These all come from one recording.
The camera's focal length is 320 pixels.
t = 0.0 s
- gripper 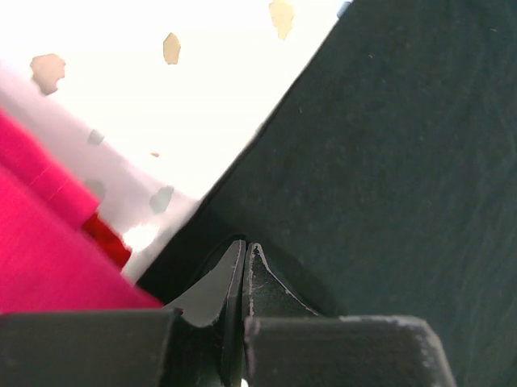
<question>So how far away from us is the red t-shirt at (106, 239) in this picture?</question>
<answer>About 5.4 in</answer>
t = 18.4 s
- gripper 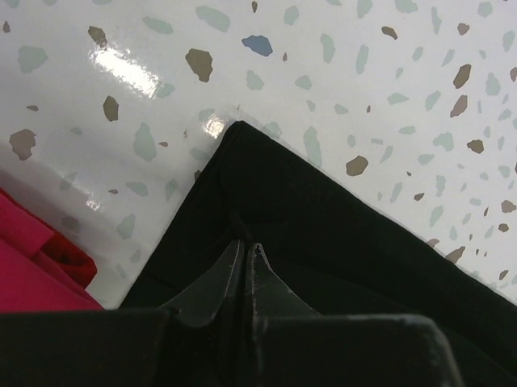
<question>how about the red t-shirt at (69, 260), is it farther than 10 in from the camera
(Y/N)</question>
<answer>N</answer>
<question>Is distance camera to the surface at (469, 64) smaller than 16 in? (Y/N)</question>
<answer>Y</answer>
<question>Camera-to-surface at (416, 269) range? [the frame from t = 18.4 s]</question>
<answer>About 10.7 in</answer>
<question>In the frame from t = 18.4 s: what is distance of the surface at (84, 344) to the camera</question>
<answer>About 1.2 in</answer>
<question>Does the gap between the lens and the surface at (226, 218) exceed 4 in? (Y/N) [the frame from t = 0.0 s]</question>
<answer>Y</answer>
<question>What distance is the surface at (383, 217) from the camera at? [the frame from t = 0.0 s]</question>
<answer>About 9.4 in</answer>
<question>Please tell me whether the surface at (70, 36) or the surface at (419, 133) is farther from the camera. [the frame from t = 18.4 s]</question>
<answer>The surface at (419, 133)</answer>
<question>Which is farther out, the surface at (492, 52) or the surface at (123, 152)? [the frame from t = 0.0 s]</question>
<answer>The surface at (492, 52)</answer>
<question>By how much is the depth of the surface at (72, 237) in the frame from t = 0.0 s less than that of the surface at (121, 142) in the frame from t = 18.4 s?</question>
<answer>3.3 in</answer>
